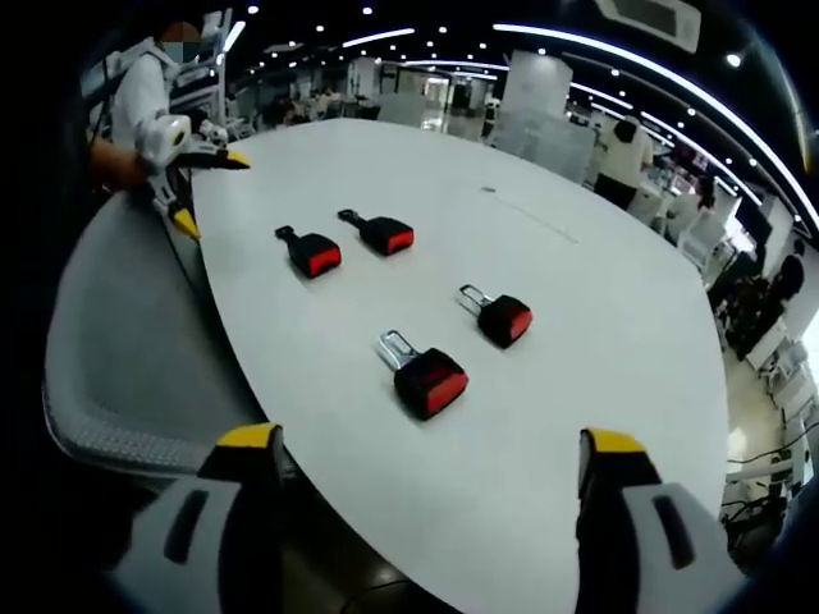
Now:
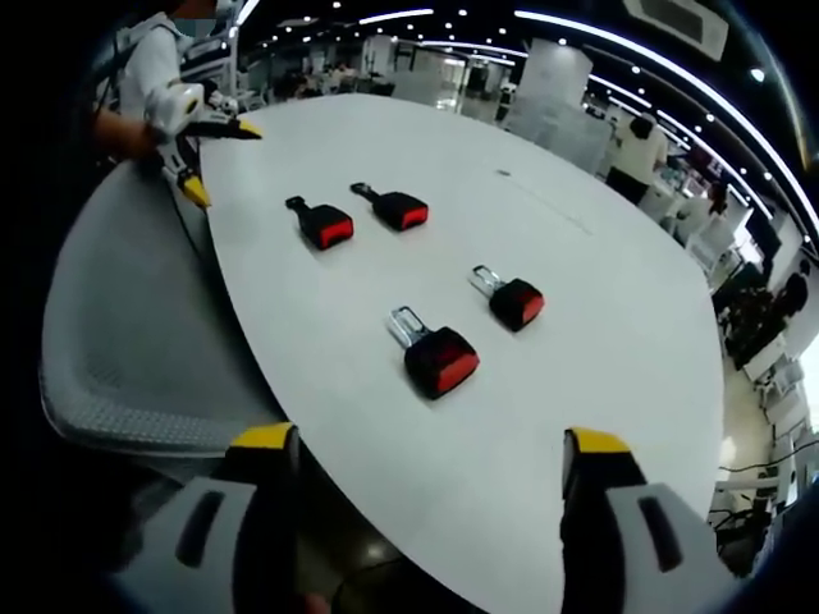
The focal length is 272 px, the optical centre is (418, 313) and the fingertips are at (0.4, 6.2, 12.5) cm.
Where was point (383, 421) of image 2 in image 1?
[375, 443]
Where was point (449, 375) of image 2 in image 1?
[439, 395]
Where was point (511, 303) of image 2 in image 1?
[499, 320]
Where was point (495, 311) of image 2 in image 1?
[483, 329]
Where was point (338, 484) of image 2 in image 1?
[333, 505]
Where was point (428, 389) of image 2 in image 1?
[418, 410]
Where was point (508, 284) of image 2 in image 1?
[495, 301]
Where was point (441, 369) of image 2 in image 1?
[430, 390]
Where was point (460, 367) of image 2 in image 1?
[449, 387]
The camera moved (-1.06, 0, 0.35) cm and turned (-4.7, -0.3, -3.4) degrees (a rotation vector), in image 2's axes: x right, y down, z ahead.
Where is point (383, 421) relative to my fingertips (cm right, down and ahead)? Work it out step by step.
Same point in image 1: (375, 443)
Lens distortion: too large to triangulate
Depth by eye ~ 20.0 cm
Right of the camera ~ -2.8 cm
Down from the camera ~ 8.4 cm
Offset = (right, down, depth) - fingertips = (-2.8, 8.4, 20.0) - (0.4, 6.2, 12.5) = (-3.2, 2.2, 7.5) cm
If I closed now, would that point be between the fingertips? no
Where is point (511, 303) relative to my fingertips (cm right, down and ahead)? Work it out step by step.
Same point in image 1: (499, 320)
Lens distortion: too large to triangulate
Depth by eye ~ 26.2 cm
Right of the camera ~ 9.3 cm
Down from the camera ~ -1.0 cm
Offset = (right, down, depth) - fingertips = (9.3, -1.0, 26.2) - (0.4, 6.2, 12.5) = (8.9, -7.2, 13.7) cm
If I closed now, would that point be between the fingertips? no
